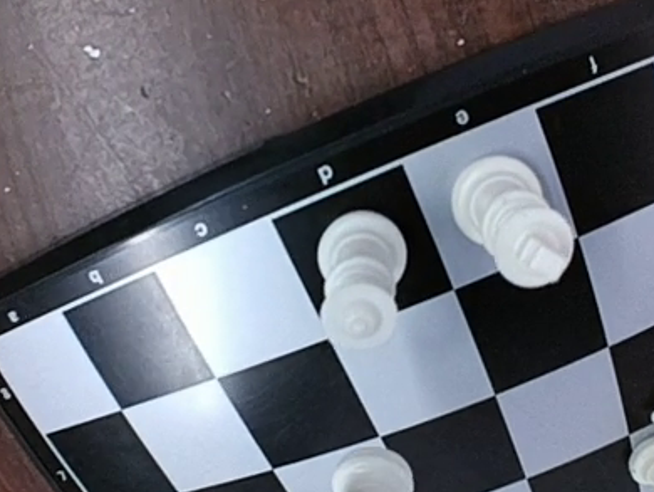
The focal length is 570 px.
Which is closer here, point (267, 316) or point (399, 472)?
point (399, 472)

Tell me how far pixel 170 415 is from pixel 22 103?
9.4 cm

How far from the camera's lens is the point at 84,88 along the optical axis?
0.449ft

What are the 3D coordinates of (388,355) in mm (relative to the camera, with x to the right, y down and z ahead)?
(14, 26, 134)

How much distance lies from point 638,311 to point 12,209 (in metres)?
0.17

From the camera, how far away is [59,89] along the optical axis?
137mm

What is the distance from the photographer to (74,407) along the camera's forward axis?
14.8 centimetres

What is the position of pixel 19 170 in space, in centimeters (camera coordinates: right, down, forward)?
(-8.7, -2.1, 14.5)

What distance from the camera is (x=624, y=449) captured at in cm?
14.0

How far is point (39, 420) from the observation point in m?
0.15

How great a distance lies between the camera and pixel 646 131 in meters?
0.11

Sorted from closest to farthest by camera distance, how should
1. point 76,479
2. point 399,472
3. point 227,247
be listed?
point 399,472 → point 227,247 → point 76,479

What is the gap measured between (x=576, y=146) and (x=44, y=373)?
0.490ft

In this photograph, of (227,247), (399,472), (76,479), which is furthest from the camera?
(76,479)

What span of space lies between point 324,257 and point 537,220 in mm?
50

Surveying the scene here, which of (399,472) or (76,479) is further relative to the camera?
(76,479)

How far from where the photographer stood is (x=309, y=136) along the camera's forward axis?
12.2 centimetres

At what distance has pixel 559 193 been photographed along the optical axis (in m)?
0.12

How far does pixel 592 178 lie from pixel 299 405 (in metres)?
0.09

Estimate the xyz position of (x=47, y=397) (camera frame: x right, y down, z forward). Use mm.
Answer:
(-81, 44, 148)

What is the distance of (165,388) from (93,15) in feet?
0.32

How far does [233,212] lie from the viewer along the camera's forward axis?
127 mm

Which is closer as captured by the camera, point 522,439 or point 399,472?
point 399,472
